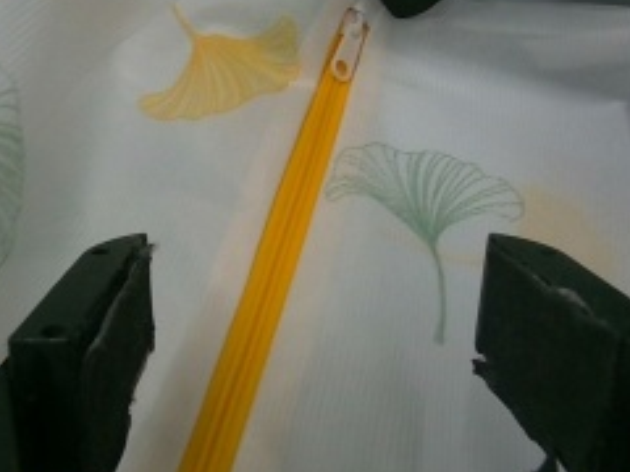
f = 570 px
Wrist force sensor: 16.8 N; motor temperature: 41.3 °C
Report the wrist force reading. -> 16.8 N
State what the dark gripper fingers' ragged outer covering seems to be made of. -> It seems to be made of black tape or a rubbery material.
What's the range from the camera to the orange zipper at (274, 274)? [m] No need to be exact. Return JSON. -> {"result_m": 0.15}
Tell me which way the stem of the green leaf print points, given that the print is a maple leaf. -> It's a ginkgo leaf; its stem points down.
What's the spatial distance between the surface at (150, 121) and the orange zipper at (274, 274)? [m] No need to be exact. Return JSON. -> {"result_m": 0.06}
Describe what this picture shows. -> Two dark gripper fingers frame a long, thin item lying on a pale surface decorated with leaf prints.
